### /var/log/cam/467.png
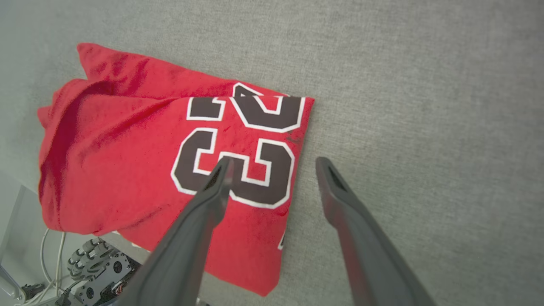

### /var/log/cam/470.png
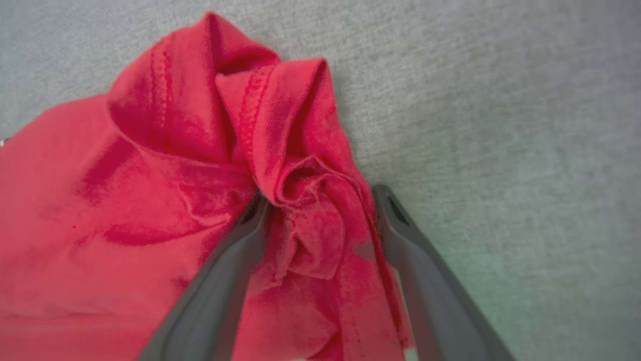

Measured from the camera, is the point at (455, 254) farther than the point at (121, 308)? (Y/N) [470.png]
N.

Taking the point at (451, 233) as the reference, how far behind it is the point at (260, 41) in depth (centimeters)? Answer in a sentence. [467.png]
Subtracting the depth of the point at (451, 233) from that of the point at (260, 41) gives 5.0 cm.

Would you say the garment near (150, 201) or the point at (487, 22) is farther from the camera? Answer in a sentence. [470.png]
Comparing the point at (487, 22) and the garment near (150, 201), the more distant object is the garment near (150, 201).

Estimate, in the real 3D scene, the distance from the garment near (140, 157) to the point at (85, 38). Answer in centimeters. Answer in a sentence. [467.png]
The garment near (140, 157) and the point at (85, 38) sit about 21.0 cm from each other.

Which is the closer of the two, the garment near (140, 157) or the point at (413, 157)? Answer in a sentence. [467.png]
Between the garment near (140, 157) and the point at (413, 157), the lens is nearest to the point at (413, 157).

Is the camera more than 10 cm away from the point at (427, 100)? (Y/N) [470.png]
N.

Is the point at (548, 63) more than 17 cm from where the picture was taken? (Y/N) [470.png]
N.

